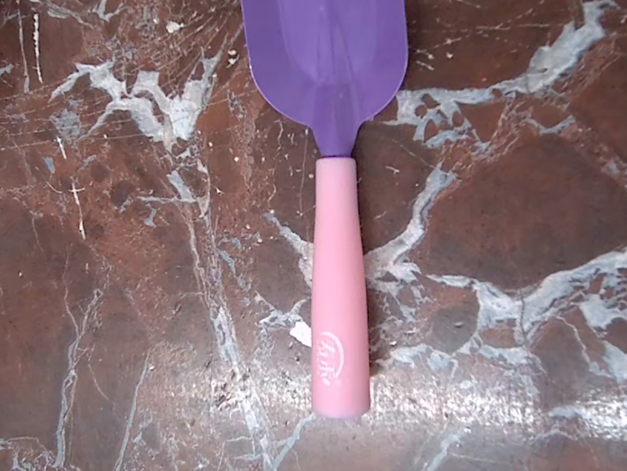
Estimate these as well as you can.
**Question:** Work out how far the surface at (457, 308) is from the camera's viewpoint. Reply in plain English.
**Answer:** The surface at (457, 308) has a depth from the camera of 0.249 m.

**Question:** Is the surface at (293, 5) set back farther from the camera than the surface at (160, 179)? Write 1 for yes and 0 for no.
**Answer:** 0

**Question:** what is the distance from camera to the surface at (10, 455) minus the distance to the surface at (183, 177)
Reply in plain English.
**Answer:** The surface at (10, 455) is more remote from the camera than the surface at (183, 177) by 0.060 m.

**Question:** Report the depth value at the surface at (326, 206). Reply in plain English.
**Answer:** The depth of the surface at (326, 206) is 0.241 m.

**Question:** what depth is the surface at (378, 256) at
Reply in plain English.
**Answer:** The distance from the camera to the surface at (378, 256) is 0.256 m.

